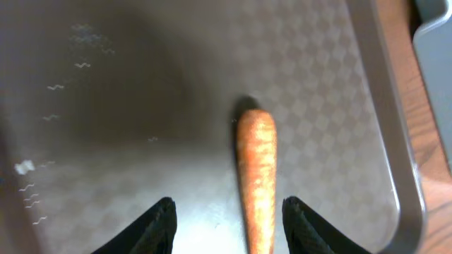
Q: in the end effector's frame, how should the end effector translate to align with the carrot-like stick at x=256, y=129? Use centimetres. Right by 2.0 cm, up by 0.3 cm.
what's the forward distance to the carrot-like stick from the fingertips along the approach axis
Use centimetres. About 6.7 cm.
